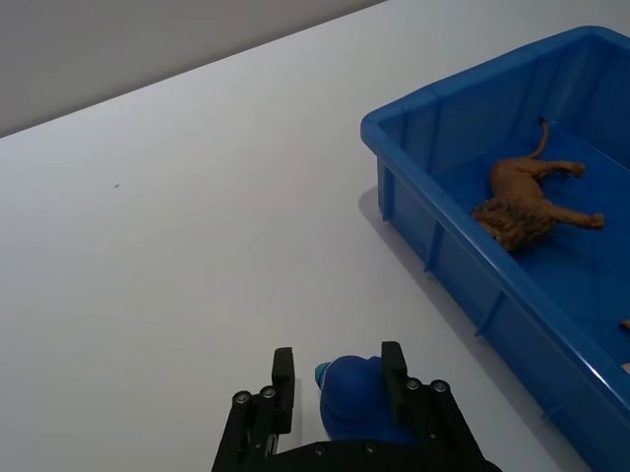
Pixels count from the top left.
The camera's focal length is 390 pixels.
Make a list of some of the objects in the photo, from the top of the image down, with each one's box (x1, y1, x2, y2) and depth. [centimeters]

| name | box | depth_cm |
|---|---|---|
| blue plastic bin | [361, 27, 630, 472] | 13.7 |
| brown lion figurine | [472, 119, 604, 251] | 20.3 |
| blue rubber duck | [315, 356, 413, 444] | 14.1 |

